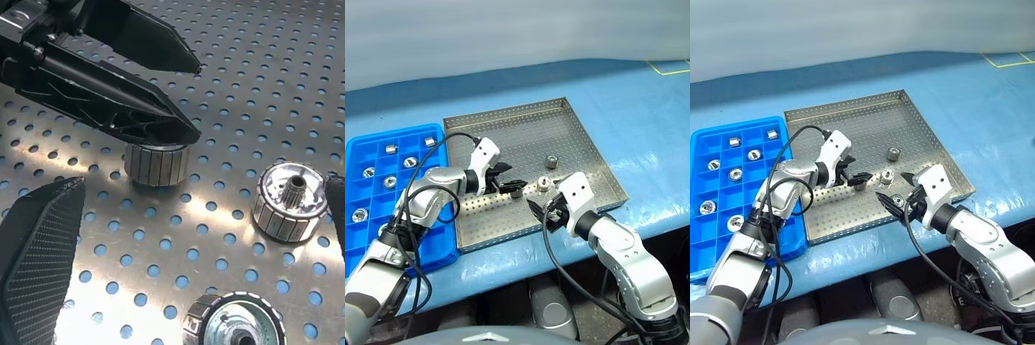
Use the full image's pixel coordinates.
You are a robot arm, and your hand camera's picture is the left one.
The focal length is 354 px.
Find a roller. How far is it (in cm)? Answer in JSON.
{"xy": [157, 163], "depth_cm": 19.3}
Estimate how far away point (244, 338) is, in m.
0.138
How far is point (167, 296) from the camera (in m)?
0.175
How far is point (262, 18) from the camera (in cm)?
35.0
